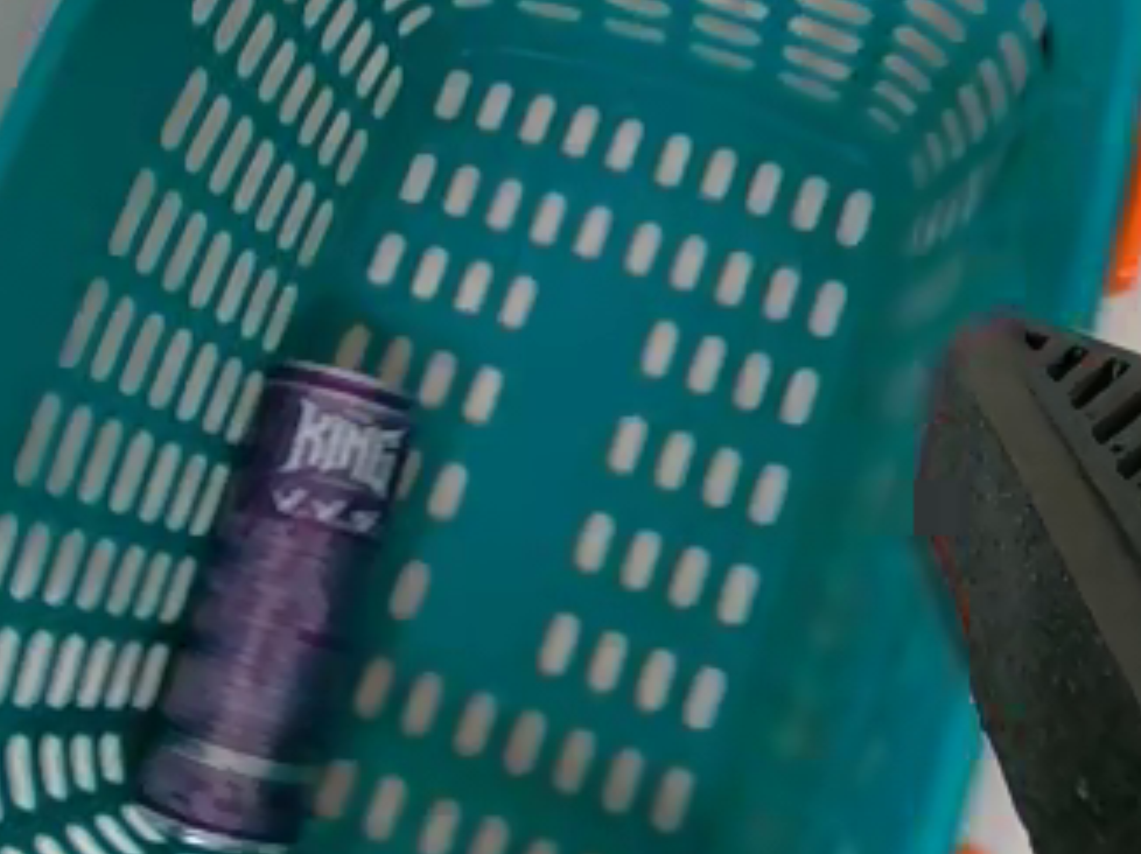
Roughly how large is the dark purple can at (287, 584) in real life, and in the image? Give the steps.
Physical span ~ 15.3 cm
Opposite edges: (209, 843), (353, 371)
Span in pixels = sqrt((353 - 209)**2 + (843 - 371)**2) = 493 px
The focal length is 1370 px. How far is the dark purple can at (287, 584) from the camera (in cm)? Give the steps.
Depth = focal length * physical span / span in pixels = 1370 * 15.3 / 493 = 42.5 cm
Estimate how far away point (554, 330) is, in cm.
51.2
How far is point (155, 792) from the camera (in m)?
0.429
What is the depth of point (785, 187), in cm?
52.1
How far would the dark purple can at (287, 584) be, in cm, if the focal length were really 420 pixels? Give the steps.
Depth = focal length * physical span / span in pixels = 420 * 15.3 / 493 = 13.0 cm
